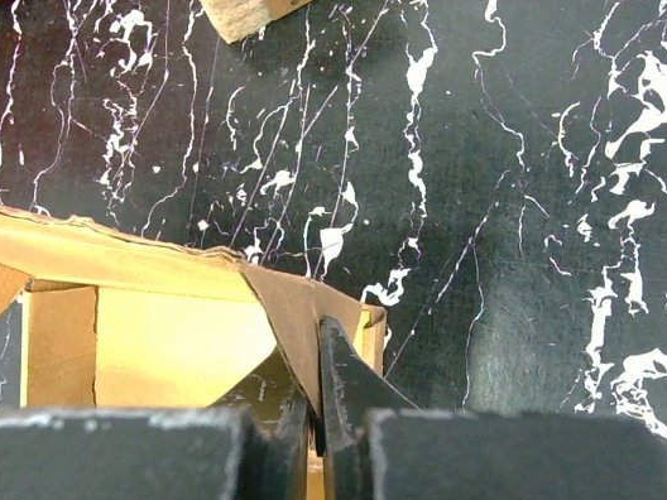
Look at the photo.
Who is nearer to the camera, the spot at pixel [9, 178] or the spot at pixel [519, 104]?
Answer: The spot at pixel [519, 104].
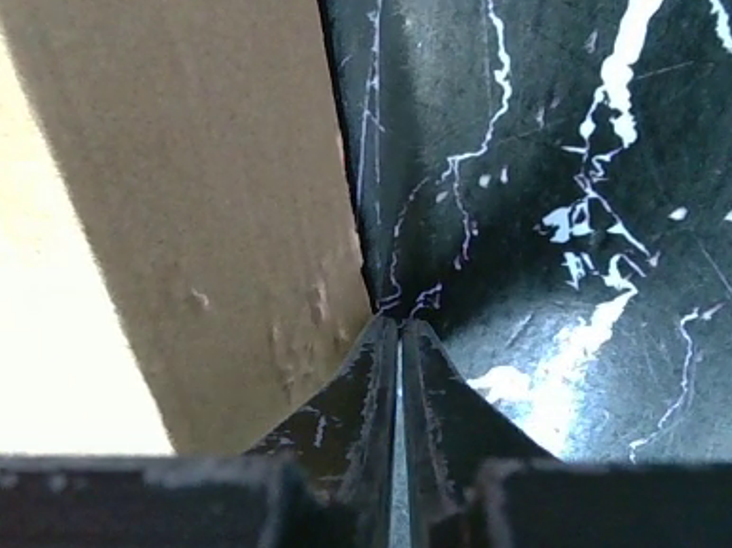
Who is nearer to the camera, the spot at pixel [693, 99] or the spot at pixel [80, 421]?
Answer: The spot at pixel [693, 99].
